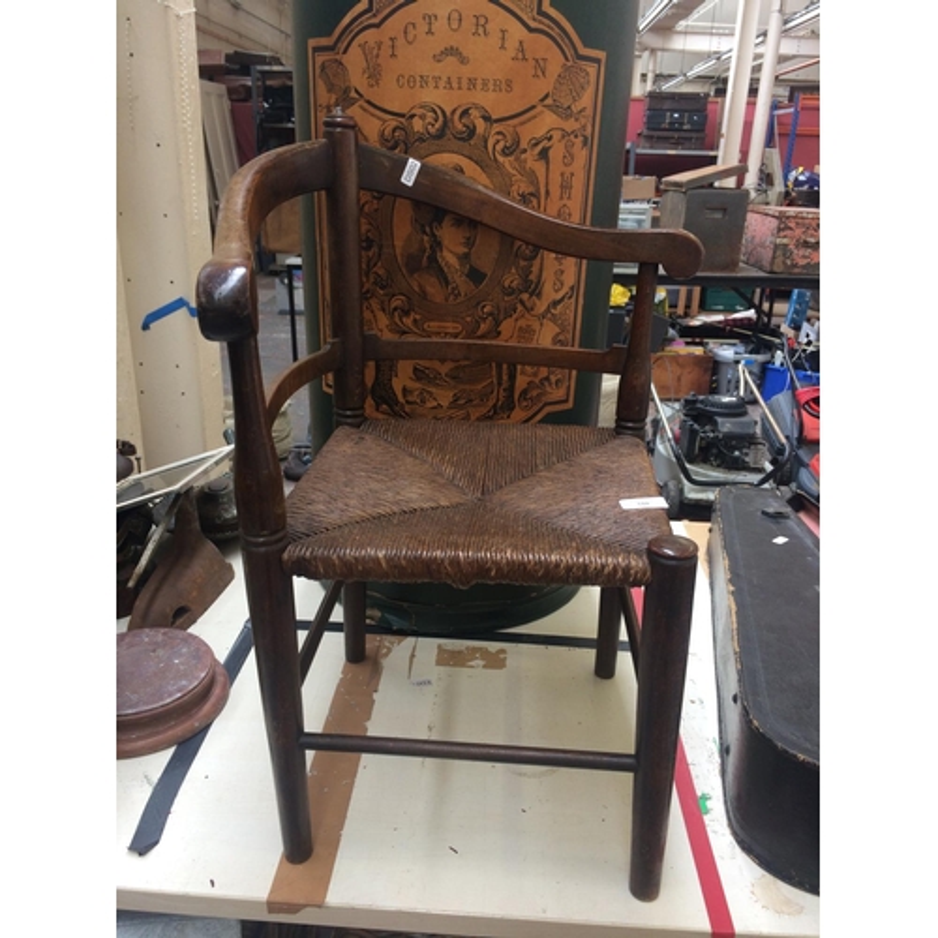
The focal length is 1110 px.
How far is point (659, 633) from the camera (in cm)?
95.3
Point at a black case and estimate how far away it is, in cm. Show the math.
Location: (770, 678)
Edges: (751, 486), (785, 880)
Span in the image = sqrt((785 - 751)^2 + (880 - 486)^2) = 395 px
Physical span ≈ 37.9 cm
Distance from the camera = focal length * physical span / span in the image = 1110 * 37.9 / 395 = 106.5 cm
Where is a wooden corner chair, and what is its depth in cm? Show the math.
Location: (445, 479)
Edges: (293, 147), (642, 895)
Span in the image = sqrt((642 - 293)^2 + (895 - 147)^2) = 825 px
Physical span ≈ 73.6 cm
Distance from the camera = focal length * physical span / span in the image = 1110 * 73.6 / 825 = 99.0 cm
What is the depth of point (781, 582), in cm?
116.2
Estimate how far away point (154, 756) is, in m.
1.092
